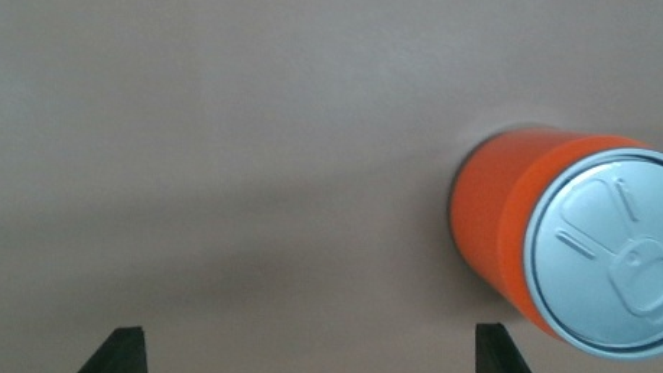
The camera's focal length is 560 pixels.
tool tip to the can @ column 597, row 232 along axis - 26.3 cm.
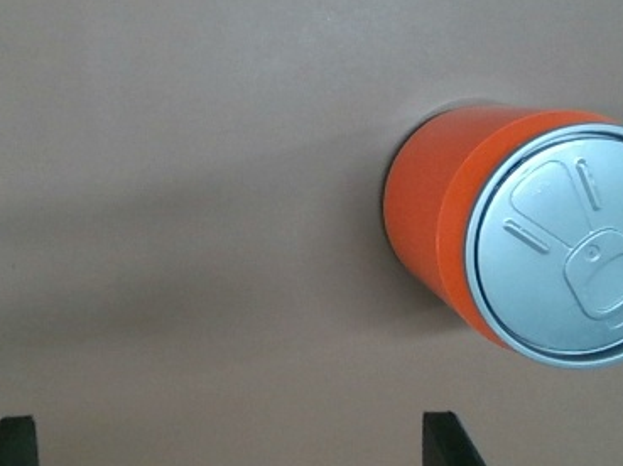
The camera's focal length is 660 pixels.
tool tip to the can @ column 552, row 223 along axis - 26.7 cm.
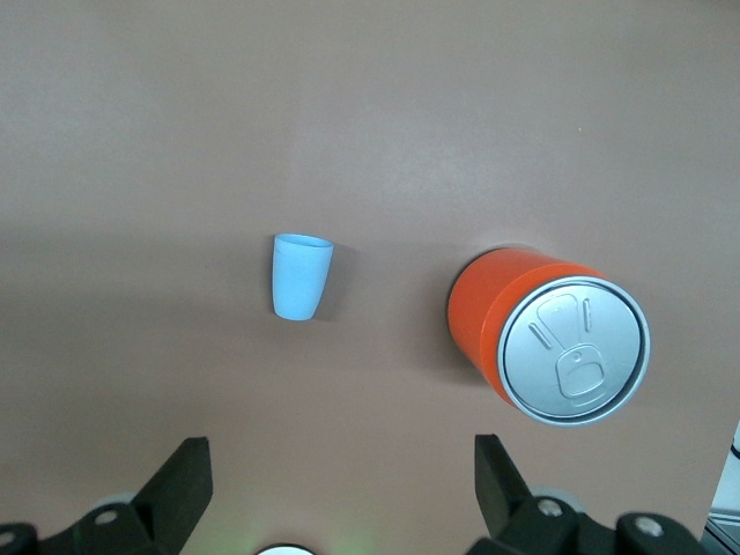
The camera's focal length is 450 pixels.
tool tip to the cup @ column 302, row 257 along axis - 41.8 cm.
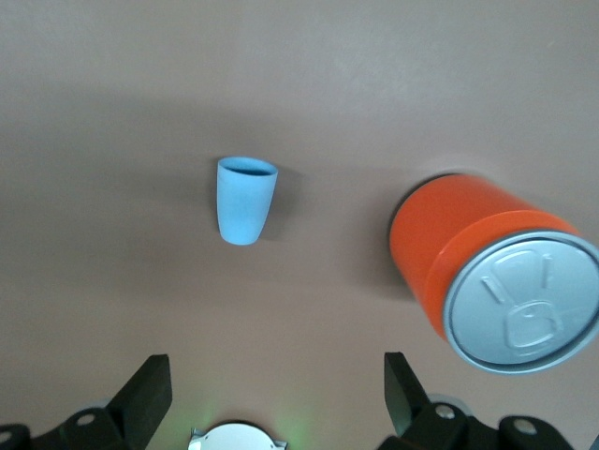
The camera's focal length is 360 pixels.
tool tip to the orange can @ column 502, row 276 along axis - 18.5 cm.
